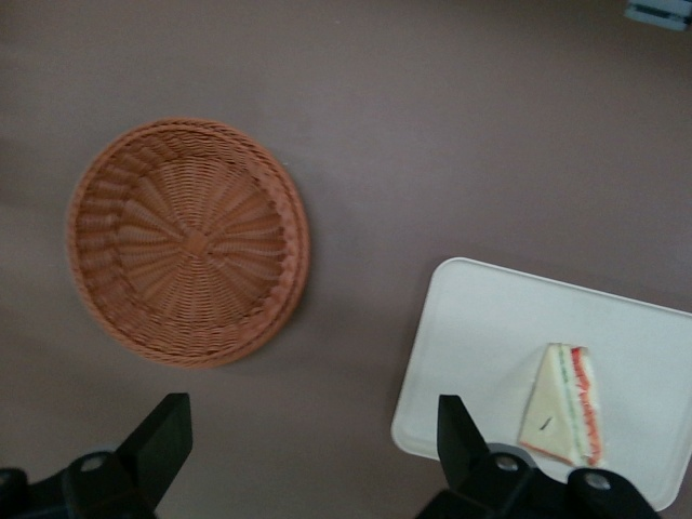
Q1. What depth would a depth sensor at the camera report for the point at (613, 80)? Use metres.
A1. Somewhere near 0.501 m.

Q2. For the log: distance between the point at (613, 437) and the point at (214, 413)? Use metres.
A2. Roughly 0.527 m.

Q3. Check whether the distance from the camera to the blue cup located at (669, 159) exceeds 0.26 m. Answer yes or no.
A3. No blue cup in view, so I can't say.

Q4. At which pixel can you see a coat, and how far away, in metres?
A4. I'd need a view that shows the coat, and this one doesn't.

